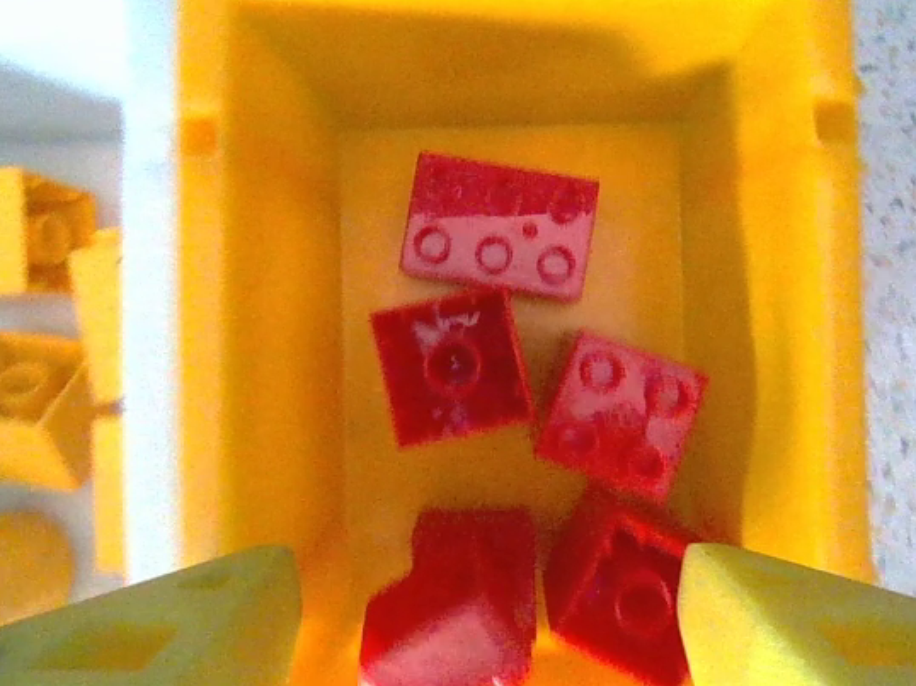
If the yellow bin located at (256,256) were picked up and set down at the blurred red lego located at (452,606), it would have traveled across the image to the right.
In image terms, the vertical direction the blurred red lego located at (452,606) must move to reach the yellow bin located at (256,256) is up.
